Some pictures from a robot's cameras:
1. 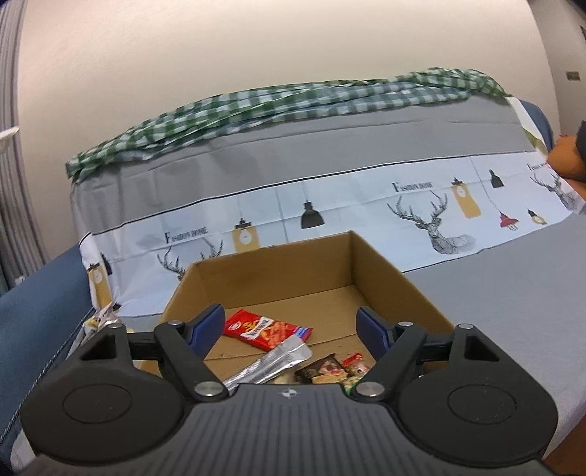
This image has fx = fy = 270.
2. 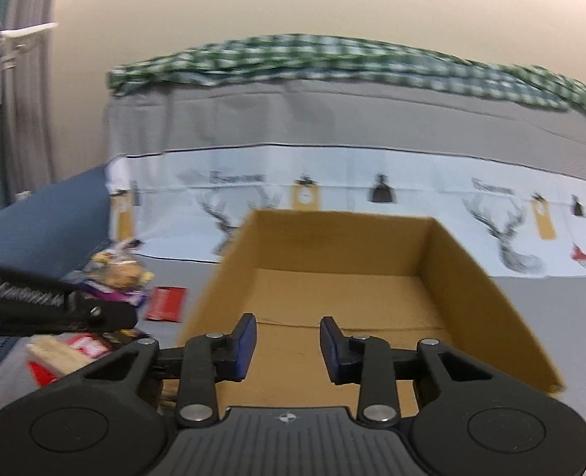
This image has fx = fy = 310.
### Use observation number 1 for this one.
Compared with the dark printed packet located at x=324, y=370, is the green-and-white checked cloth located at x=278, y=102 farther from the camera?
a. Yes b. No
a

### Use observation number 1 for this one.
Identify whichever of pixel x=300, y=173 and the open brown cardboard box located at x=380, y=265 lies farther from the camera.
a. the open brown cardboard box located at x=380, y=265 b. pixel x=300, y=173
b

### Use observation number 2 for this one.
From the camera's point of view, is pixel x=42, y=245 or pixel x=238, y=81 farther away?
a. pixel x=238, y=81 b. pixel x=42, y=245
a

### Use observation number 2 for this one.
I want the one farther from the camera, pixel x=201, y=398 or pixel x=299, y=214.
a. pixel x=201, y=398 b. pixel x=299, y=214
b

